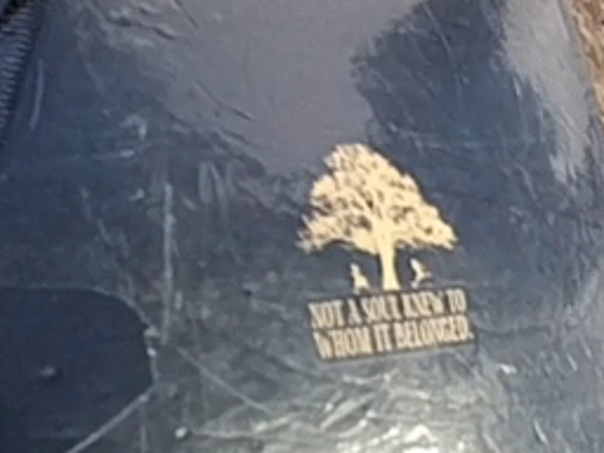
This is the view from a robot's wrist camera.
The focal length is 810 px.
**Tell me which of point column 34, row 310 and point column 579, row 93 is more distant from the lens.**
Point column 579, row 93.

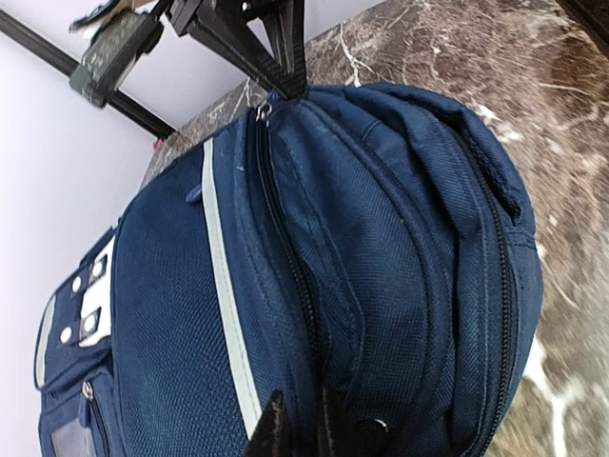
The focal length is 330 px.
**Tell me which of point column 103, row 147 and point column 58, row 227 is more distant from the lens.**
Point column 103, row 147.

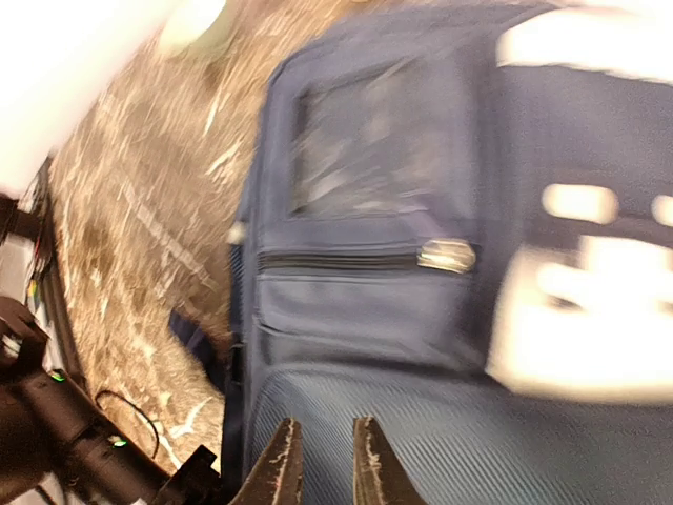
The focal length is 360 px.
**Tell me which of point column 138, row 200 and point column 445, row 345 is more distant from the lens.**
Point column 138, row 200.

